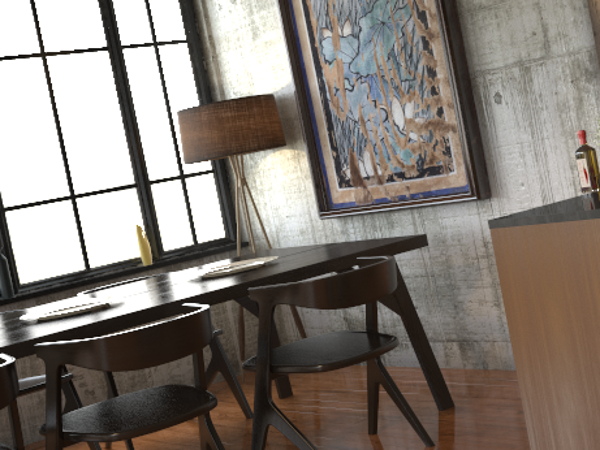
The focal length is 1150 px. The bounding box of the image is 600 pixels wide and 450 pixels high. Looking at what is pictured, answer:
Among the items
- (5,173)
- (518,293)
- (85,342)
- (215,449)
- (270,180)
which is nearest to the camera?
(518,293)

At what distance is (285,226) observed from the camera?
8.85 meters

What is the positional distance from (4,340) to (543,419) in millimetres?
2821

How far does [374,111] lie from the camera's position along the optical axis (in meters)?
7.68

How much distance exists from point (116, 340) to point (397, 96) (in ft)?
10.7

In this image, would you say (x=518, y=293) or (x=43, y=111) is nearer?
(x=518, y=293)

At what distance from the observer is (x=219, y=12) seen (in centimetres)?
902

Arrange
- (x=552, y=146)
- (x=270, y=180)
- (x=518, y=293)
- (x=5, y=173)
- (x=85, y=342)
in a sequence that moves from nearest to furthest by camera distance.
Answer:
(x=518, y=293) → (x=85, y=342) → (x=552, y=146) → (x=5, y=173) → (x=270, y=180)

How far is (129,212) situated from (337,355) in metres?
3.50

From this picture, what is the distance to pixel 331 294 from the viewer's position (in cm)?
541

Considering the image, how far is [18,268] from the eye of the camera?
27.0 ft

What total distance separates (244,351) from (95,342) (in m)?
3.89

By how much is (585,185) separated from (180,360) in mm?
5485

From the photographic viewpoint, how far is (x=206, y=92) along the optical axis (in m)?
9.17

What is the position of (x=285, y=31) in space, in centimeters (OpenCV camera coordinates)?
(-10, -136, 818)

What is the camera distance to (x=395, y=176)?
764 centimetres

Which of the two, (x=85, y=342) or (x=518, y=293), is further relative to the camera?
(x=85, y=342)

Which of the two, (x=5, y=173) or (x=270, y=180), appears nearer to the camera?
(x=5, y=173)

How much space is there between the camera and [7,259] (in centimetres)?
816

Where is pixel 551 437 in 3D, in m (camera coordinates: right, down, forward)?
(0.75, 0.63, 3.39)

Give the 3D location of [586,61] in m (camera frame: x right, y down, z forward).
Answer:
(1.59, -0.91, 6.27)

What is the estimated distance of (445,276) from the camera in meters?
7.52

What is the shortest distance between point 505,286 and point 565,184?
10.8 feet
